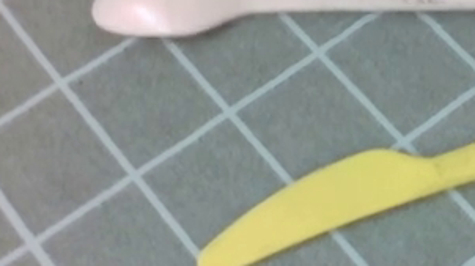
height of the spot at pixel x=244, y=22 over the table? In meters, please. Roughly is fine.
0.00
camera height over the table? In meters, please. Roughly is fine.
0.29
